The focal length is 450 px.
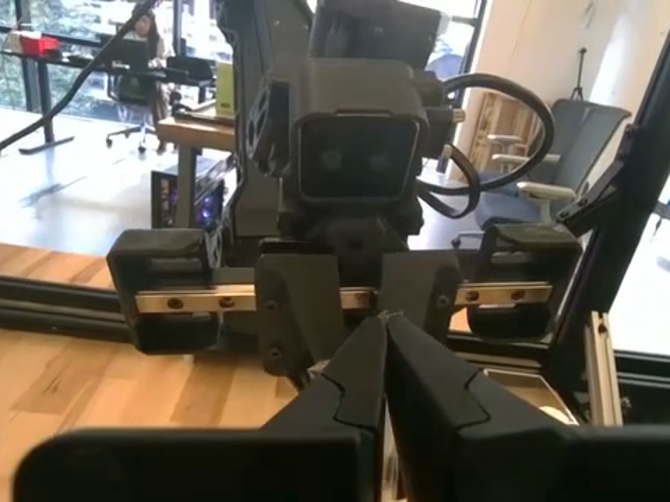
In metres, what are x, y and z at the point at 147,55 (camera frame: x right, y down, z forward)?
(-1.440, -1.507, 3.497)

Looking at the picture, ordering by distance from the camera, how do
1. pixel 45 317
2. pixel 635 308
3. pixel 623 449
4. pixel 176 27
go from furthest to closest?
pixel 176 27 > pixel 635 308 > pixel 45 317 > pixel 623 449

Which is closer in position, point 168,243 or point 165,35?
point 168,243

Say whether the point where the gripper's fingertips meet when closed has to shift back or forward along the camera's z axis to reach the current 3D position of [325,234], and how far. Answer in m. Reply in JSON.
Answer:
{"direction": "forward", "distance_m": 0.074}

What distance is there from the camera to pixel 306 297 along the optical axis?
0.161 meters

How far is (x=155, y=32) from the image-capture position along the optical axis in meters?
3.487

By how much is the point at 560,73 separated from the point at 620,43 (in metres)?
0.492

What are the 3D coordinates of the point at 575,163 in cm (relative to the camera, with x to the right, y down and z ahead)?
(119.6, -43.3, 220.4)

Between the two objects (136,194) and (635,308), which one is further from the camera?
(136,194)

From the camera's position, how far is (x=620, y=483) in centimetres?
3.5

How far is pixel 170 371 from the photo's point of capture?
1.498 feet

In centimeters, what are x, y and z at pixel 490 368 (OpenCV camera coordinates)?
(17.7, 13.4, 50.7)

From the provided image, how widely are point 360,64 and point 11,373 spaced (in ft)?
1.460

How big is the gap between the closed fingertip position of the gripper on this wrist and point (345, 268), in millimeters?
77

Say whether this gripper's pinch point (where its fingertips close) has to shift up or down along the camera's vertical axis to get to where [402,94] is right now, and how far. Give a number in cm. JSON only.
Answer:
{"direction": "up", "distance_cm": 7.7}

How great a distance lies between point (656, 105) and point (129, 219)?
3006mm

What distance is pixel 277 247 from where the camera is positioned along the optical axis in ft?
0.585

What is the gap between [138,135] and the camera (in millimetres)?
4515

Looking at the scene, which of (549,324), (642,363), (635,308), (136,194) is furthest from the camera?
(136,194)

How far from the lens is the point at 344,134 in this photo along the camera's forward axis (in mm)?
160

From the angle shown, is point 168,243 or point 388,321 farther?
point 168,243

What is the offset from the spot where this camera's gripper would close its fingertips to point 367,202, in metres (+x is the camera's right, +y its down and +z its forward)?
(0.001, -0.040, 0.078)

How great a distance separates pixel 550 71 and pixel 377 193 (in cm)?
422.5

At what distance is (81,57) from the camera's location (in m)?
3.663

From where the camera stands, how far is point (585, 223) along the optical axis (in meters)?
0.438

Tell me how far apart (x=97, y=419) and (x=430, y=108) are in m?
0.381

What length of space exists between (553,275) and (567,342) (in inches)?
13.96
